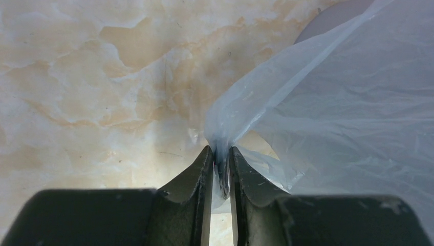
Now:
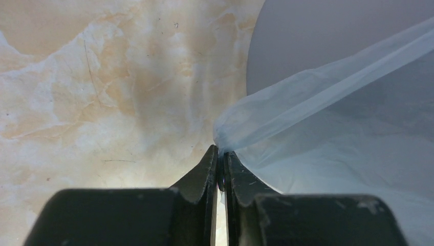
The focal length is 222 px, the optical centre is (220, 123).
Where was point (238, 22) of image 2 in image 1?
[273, 54]
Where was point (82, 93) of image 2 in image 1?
[157, 97]
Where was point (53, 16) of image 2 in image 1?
[150, 42]
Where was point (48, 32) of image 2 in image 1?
[145, 52]
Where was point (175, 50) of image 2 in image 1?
[226, 72]
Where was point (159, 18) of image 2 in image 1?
[219, 48]
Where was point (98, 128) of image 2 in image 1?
[161, 126]
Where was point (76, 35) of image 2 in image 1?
[162, 55]
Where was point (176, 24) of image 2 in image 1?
[230, 53]
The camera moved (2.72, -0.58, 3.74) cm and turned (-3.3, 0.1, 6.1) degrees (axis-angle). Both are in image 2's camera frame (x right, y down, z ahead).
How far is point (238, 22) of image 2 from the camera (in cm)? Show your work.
Match in image 1: (273, 54)
Lens distortion: small
Corrected for the turn = (273, 54) rotated by (3.3, -0.1, -6.1) degrees = (265, 34)
Parallax in x = 265 - 238 = 27 px
Pixels from centre = 265 - 220 = 45 px
Depth = (focal length * move right - pixels from centre * move ahead) / parallax = (222 * 2.72 - 45 * 3.74) / 27 = (603.84 - 168.3) / 27 = 435.54 / 27 = 16.1 cm
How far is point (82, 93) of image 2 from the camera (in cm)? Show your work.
Match in image 1: (157, 97)
Lens distortion: small
Corrected for the turn = (157, 97) rotated by (3.3, -0.1, -6.1) degrees = (153, 91)
Parallax in x = 153 - 82 = 71 px
Pixels from centre = 153 - 220 = -67 px
Depth = (focal length * move right - pixels from centre * move ahead) / parallax = (222 * 2.72 - (-67) * 3.74) / 71 = (603.84 - (-250.58)) / 71 = 854.42 / 71 = 12.0 cm
